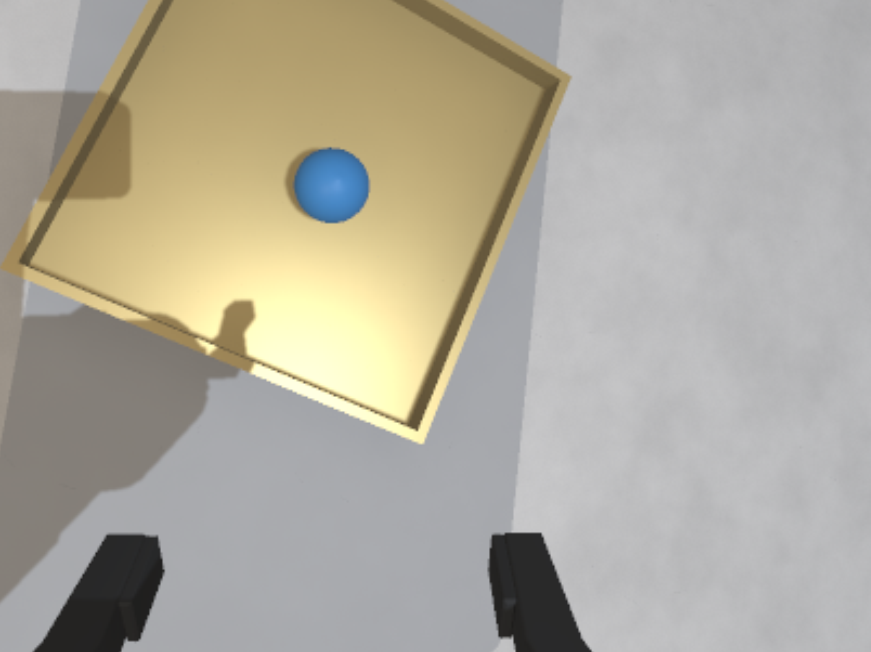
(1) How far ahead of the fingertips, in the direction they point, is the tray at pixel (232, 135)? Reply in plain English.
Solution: It's 11.6in.
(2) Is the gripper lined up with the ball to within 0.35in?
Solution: no
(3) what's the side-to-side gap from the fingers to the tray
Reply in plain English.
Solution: Probably 3.1in to the left.
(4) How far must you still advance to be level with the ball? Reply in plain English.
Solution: Approximately 10.0in.
